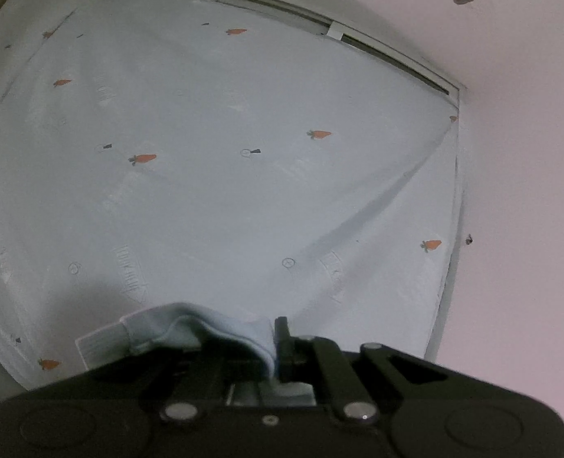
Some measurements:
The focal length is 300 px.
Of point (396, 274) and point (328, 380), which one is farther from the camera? point (396, 274)
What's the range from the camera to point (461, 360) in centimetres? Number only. 63.1
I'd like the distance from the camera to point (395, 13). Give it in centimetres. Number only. 82.1
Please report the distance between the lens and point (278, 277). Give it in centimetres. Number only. 69.1
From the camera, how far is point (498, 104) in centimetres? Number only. 78.3
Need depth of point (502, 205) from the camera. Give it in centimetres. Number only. 68.3
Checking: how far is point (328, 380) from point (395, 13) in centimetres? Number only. 116.6
